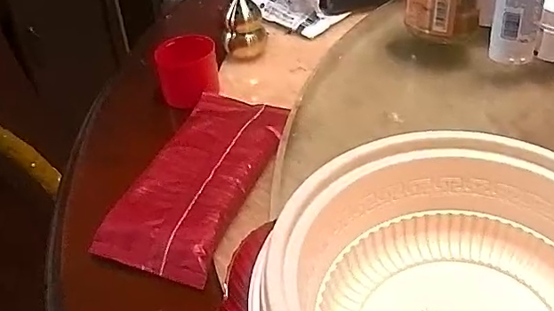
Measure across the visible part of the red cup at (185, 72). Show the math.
Physical size ≈ 5.4 cm
Edge pixels: (155, 76), (219, 68)
Apparent size = sqrt((219 - 155)^2 + (76 - 68)^2) = 64 px
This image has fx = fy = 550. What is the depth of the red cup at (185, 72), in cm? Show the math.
Distance = focal length * physical size / apparent size = 550 * 5.4 / 64 = 46.4 cm
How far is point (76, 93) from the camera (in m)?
1.330
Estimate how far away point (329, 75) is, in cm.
47.7
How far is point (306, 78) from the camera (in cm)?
48.1
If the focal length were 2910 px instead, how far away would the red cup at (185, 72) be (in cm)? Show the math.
Distance = focal length * physical size / apparent size = 2910 * 5.4 / 64 = 245.5 cm
